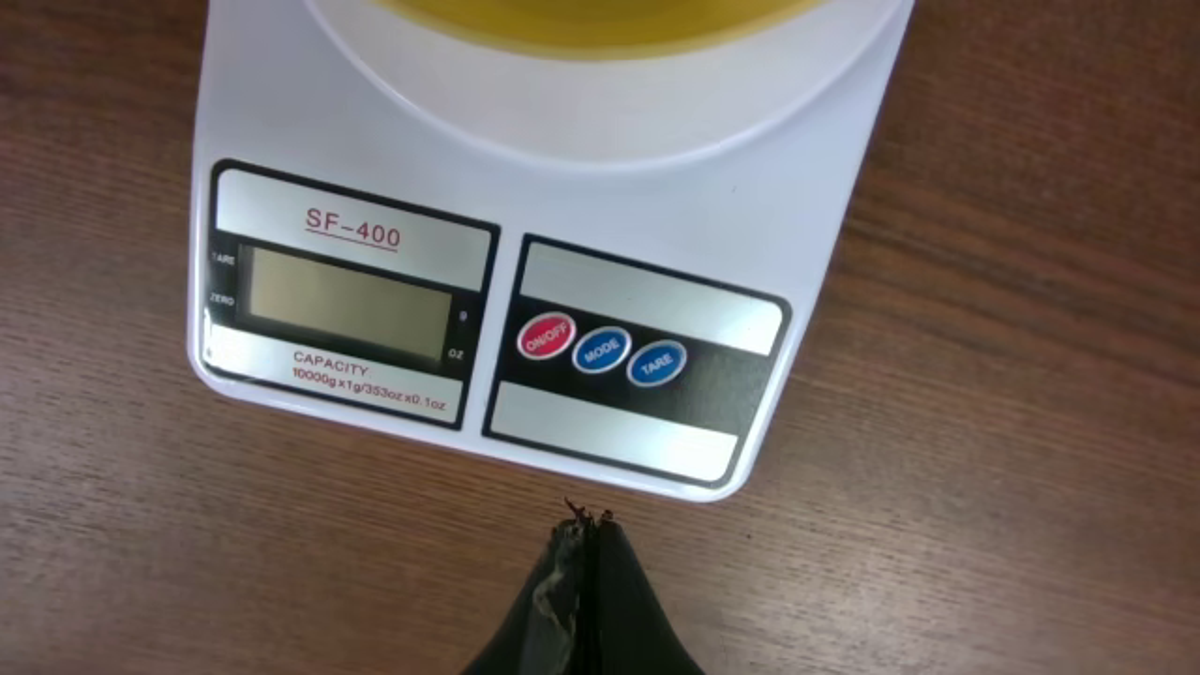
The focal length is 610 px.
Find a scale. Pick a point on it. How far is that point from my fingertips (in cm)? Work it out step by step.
Where the fingertips would meet: at (595, 554), depth ≈ 9.5 cm
Scale: at (514, 235), depth ≈ 14.5 cm
Ahead = object depth − fingertip depth = 14.5 − 9.5 = 5.0 cm
Right of the fingertips ≈ -2.0 cm
Down from the fingertips ≈ -5.8 cm
Total distance = √(ahead² + right² + down²) = √(5.0² + (-2.0)² + (-5.8)²) = 7.9 cm
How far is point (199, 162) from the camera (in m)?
0.14
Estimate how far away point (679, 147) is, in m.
0.13
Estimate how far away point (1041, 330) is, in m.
0.18
